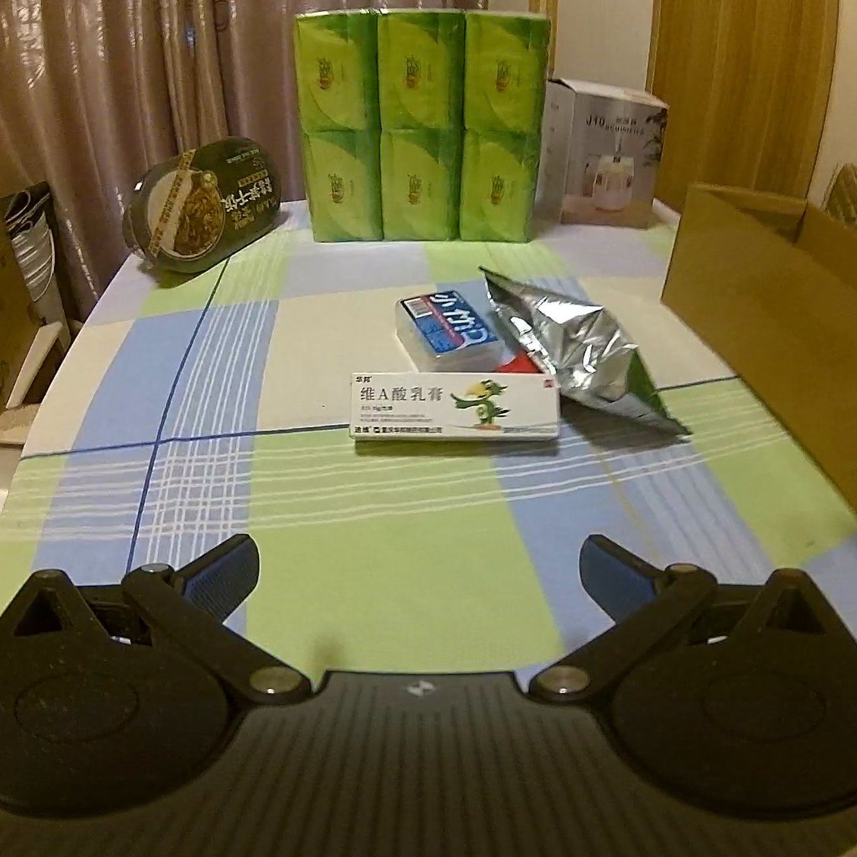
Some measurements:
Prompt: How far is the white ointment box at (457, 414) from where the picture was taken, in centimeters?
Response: 28.1 cm

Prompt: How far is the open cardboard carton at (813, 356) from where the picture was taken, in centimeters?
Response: 26.7 cm

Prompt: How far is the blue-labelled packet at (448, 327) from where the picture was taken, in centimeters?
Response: 33.5 cm

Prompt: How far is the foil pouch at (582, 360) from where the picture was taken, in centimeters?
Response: 30.4 cm

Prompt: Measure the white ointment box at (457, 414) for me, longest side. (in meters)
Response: 0.121 m

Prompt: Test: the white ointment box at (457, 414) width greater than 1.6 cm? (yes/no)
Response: Yes

